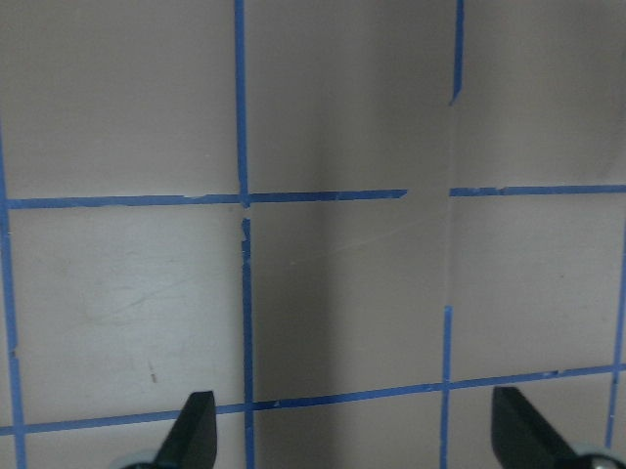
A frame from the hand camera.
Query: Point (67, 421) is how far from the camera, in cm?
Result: Point (67, 421) sits about 48.9 cm away.
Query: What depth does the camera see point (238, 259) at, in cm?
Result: Around 50.1 cm.
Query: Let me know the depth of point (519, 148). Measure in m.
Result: Its depth is about 0.543 m.
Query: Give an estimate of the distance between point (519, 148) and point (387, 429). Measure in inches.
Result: It's about 14.9 in.
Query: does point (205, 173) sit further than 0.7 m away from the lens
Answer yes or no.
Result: no
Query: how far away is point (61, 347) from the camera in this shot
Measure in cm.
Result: It's about 47.9 cm away.
